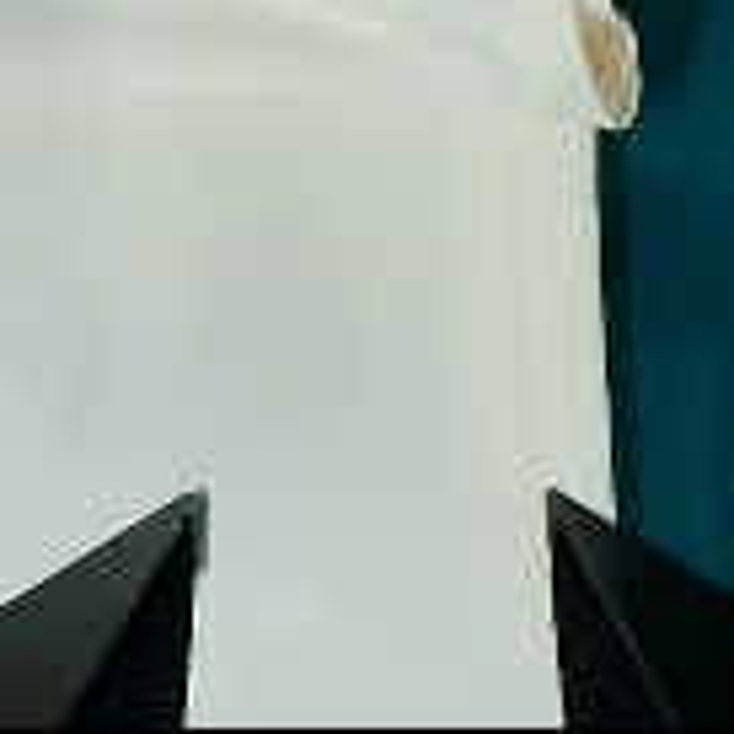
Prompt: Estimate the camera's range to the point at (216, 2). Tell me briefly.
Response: That's 11.4 inches.

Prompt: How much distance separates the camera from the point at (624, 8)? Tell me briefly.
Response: That's 10.5 inches.

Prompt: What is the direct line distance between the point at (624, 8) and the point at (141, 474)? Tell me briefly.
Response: Roughly 6.7 inches in a straight line.

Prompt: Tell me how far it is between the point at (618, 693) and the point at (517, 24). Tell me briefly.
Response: It comes to 6.7 inches.

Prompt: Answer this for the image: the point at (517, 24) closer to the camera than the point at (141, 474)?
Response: Yes.

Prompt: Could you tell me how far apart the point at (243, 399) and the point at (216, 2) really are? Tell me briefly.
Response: They're about 3.9 inches apart.

